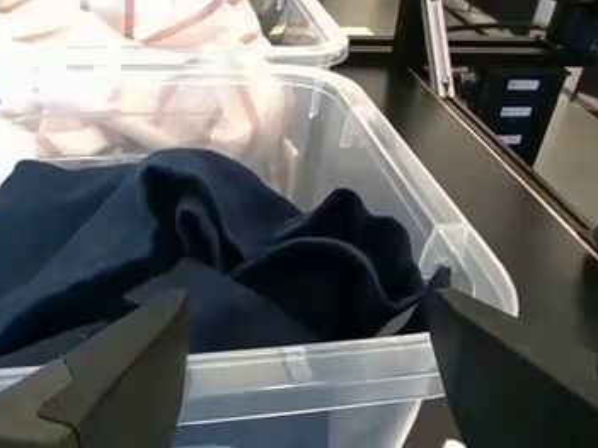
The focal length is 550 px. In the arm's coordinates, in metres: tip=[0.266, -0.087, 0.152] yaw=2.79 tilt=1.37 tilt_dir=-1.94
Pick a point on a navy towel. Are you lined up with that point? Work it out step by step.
Navy towel: pixel (80, 259)
Going straight down, the gripper lands at: (303, 369)
Error right in the picture ≈ -0.060 m
Error up in the picture ≈ 0.043 m
Picture right, in the arm's axes = (cos(yaw), sin(yaw)) = (cos(2.79), sin(2.79)) = (-0.939, 0.344)
Picture up, in the arm's axes = (-sin(yaw), cos(yaw)) = (-0.344, -0.939)
Move = error right * picture right + error up * picture up = -0.060 * (-0.939, 0.344) + 0.043 * (-0.344, -0.939) = (0.042, -0.061) m
Goal = tip + move = (0.266, -0.087) + (0.042, -0.061) = (0.308, -0.148) m
Distance to move = sqrt(0.042^2 + (-0.061)^2) = 0.074 m
Lined up (within 0.02 m)? 0.074 >= 0.02, so no
